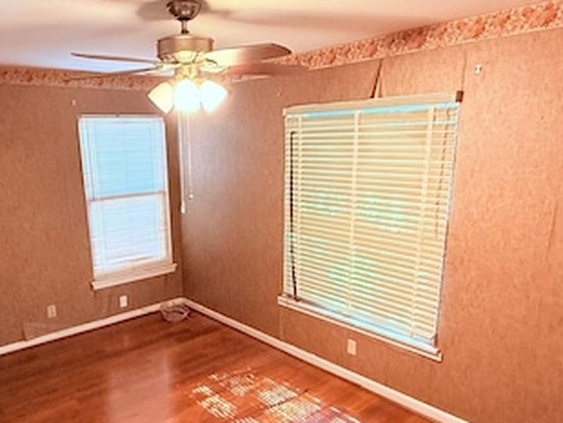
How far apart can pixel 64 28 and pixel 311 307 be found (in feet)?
8.37

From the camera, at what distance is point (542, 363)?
257 cm

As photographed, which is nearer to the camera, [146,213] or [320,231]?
[320,231]

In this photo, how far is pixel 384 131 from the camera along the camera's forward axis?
10.1 feet

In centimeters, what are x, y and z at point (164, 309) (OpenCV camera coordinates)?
(-129, 107, 466)

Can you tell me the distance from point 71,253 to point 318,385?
248cm

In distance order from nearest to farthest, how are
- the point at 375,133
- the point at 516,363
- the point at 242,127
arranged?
the point at 516,363
the point at 375,133
the point at 242,127

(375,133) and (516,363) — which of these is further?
(375,133)

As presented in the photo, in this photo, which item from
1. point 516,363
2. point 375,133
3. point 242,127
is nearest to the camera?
point 516,363

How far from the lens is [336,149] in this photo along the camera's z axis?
3343 mm

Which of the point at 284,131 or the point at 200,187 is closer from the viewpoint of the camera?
the point at 284,131

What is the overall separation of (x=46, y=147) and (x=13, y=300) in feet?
4.46

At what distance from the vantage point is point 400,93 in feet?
9.78

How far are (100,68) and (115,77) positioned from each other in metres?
0.58

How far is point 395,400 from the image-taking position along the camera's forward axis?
124 inches

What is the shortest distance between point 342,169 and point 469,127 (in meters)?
0.86

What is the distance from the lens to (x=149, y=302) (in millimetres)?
4621

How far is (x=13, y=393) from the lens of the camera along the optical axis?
118 inches

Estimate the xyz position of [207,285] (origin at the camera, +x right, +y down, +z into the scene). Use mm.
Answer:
(-791, 788, 4563)

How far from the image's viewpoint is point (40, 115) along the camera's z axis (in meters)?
3.68

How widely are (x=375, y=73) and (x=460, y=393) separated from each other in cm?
205

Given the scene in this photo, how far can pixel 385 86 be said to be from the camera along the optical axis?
120 inches

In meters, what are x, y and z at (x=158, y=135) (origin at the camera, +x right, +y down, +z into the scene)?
(-1.27, -0.74, 4.52)
